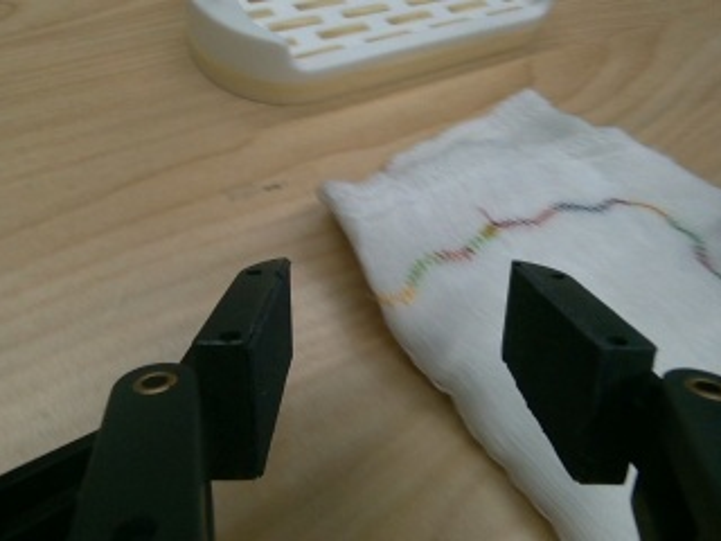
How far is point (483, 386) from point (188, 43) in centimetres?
15.7

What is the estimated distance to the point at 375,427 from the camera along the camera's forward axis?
11.8 cm

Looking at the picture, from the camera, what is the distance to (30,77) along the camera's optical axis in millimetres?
155

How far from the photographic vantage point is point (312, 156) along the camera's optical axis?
0.160 m

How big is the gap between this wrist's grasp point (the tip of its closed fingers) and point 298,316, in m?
0.030

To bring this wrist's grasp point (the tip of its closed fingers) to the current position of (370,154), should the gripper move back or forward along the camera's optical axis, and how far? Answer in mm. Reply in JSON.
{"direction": "forward", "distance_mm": 53}

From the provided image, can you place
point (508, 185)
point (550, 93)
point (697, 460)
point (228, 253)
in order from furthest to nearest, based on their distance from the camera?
point (550, 93) > point (508, 185) > point (228, 253) > point (697, 460)

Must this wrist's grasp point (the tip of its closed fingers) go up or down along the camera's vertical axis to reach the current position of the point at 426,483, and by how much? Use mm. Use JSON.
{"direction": "down", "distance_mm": 43}

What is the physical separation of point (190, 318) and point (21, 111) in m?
0.090

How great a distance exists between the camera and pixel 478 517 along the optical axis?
11.2cm

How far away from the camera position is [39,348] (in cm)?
11.2

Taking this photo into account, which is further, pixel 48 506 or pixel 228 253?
pixel 228 253

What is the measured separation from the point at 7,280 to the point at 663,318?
18.1 cm

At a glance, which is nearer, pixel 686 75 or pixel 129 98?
pixel 129 98

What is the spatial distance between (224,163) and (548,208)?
10.6 centimetres

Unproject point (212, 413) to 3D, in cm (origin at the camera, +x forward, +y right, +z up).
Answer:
(7.4, -2.2, -2.2)

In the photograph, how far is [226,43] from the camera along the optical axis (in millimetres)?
154

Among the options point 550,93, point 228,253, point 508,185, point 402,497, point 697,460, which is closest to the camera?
point 697,460

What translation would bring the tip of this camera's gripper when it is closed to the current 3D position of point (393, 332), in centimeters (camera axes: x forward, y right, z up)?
(1.8, 0.0, -1.0)

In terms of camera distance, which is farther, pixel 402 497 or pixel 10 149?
pixel 10 149

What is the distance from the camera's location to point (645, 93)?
0.220 meters

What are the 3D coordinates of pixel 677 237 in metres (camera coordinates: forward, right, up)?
(0.172, 0.110, 0.011)

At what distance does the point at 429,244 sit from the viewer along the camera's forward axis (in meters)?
0.144

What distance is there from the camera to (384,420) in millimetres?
119

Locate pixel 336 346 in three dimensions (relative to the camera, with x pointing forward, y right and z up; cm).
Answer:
(12.7, -0.6, -2.0)

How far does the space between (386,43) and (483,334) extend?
0.367 ft

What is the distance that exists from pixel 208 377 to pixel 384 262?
7.3 centimetres
